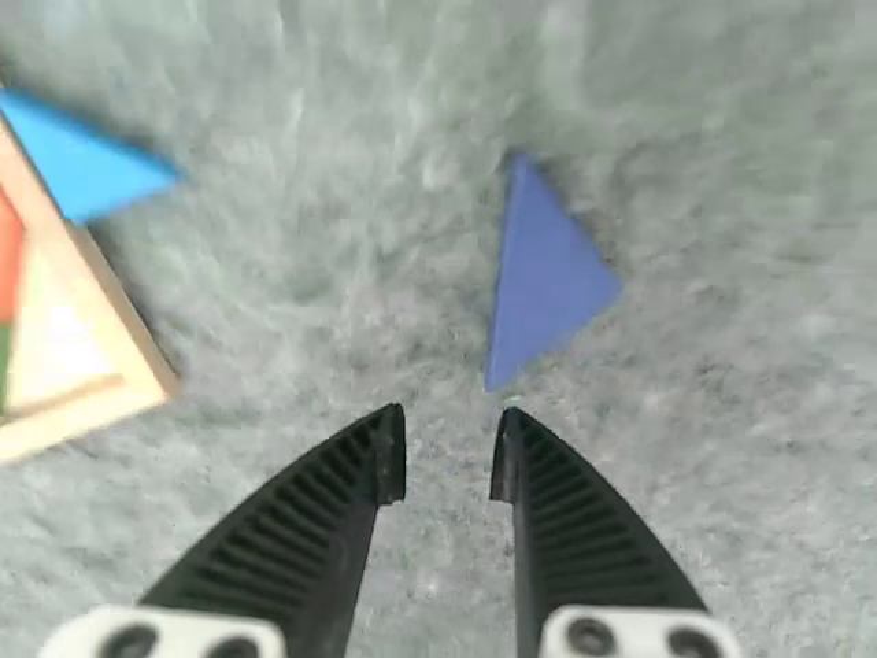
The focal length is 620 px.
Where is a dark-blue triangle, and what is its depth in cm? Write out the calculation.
Position in the image: (547, 274)
Edge pixels: (499, 271), (619, 286)
Size in the image = √((619 − 499)² + (286 − 271)²) = 121 px
Physical size ≈ 3.4 cm
Depth = focal length × physical size / size in the image = 620 × 3.4 / 121 = 17.4 cm
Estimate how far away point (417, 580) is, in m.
0.215
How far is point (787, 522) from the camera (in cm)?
20.3
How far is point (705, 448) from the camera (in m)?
0.194
